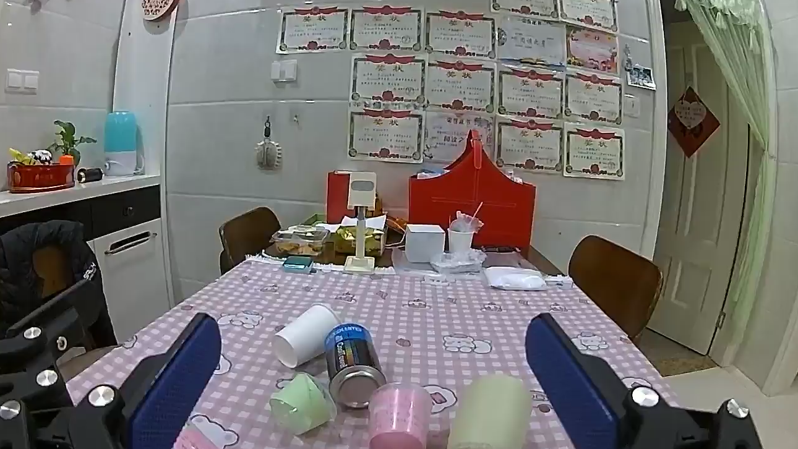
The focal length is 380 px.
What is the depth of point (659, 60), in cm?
117.0
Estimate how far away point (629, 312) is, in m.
0.716
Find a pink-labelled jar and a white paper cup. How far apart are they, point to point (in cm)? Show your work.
Pink-labelled jar: pixel (398, 406), depth ≈ 33.5 cm
White paper cup: pixel (299, 342), depth ≈ 47.5 cm
Offset across the image ≈ 12.3 cm
Depth offset = 47.5 − 33.5 = 14.0 cm
Total distance = √(offset across the image² + depth offset²) = √(12.3² + 14.0²) = 18.6 cm
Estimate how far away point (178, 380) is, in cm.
8.2
